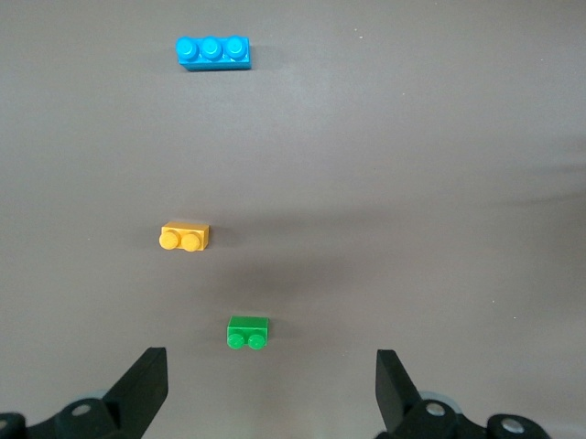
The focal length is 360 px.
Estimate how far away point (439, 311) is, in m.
0.609
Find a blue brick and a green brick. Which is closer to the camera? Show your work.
Blue brick: pixel (211, 52), depth ≈ 45.9 cm
Green brick: pixel (249, 331), depth ≈ 56.1 cm
Comparison: 45.9 < 56.1
Closer: blue brick
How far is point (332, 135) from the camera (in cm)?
53.6
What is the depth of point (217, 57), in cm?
46.8
